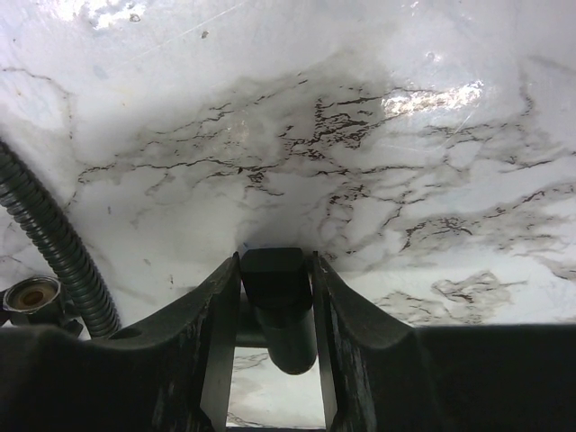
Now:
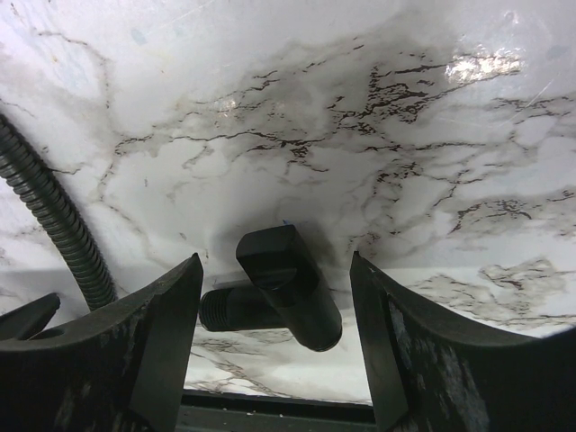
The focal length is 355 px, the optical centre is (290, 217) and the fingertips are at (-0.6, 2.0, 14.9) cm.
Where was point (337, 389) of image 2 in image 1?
[308, 415]
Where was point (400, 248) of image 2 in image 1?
[356, 267]
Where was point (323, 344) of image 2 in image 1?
[300, 367]
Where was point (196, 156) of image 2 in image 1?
[158, 183]
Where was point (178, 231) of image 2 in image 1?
[142, 257]
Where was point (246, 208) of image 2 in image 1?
[207, 232]
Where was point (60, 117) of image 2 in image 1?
[24, 147]
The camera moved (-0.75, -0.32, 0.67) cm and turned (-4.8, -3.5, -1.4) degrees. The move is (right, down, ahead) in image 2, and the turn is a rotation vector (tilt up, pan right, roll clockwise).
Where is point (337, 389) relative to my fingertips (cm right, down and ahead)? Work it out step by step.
Match in image 1: (308, 415)
Lens distortion: small
Without the rotation = (308, 415) rotated by (4.8, 3.5, 1.4) degrees = (324, 379)
Parallax in x = 324 − 337 = -13 px
Pixels from centre = 324 − 290 = 34 px
Depth = (focal length × move right − pixels from centre × move ahead) / parallax = (355 × (-0.75) − 34 × 0.67) / (-13) = (-266.25 − 22.78) / (-13) = -289.03 / (-13) = 22.2 cm
Right of the camera = (x − centre x) × depth / focal length = (337 − 290) × 22.2 / 355 = 2.9 cm
Down from the camera = (y − centre y) × depth / focal length = (389 − 217) × 22.2 / 355 = 10.8 cm
Offset = (right, down, depth) − fingertips = (2.9, 10.8, 22.2) − (-0.6, 2.0, 14.9) = (3.5, 8.8, 7.3) cm
Between the fingers? no
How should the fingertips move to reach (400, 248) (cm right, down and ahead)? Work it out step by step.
Match in image 1: (356, 267)
Lens distortion: small
Without the rotation = (356, 267) rotated by (4.8, 3.5, 1.4) degrees = (377, 239)
Parallax in x = 377 − 400 = -23 px
Pixels from centre = 377 − 290 = 87 px
Depth = (focal length × move right − pixels from centre × move ahead) / parallax = (355 × (-0.75) − 87 × 0.67) / (-23) = (-266.25 − 58.29) / (-23) = -324.54 / (-23) = 14.1 cm
Right of the camera = (x − centre x) × depth / focal length = (400 − 290) × 14.1 / 355 = 4.4 cm
Down from the camera = (y − centre y) × depth / focal length = (248 − 217) × 14.1 / 355 = 1.2 cm
Offset = (right, down, depth) − fingertips = (4.4, 1.2, 14.1) − (-0.6, 2.0, 14.9) = (5.0, -0.8, -0.8) cm
Between the fingers? maybe
